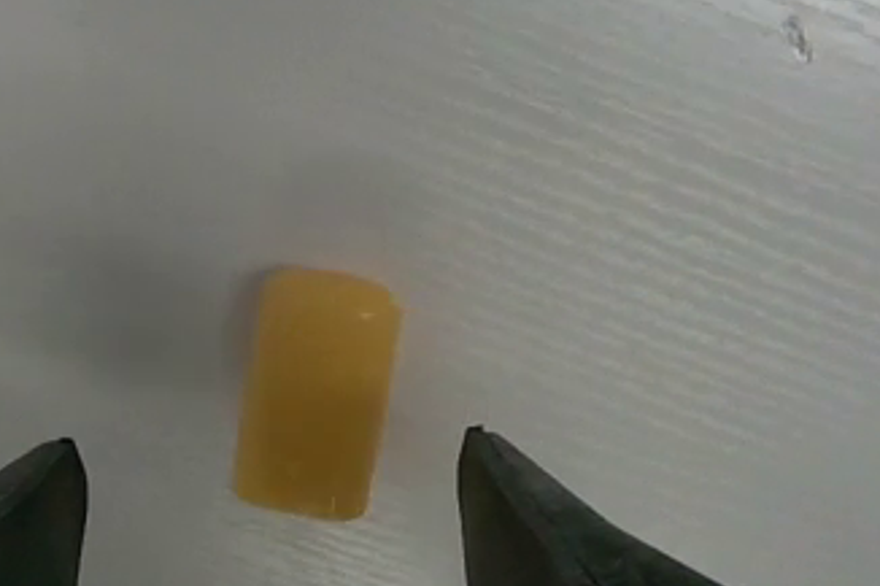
### How long is it, the yellow capsule?
Roughly 0.040 m.

### I'm wondering whether the yellow capsule is less wide than 0.01 m. Yes or no?
No.

### Find the depth of the yellow capsule.
That's 0.176 m.

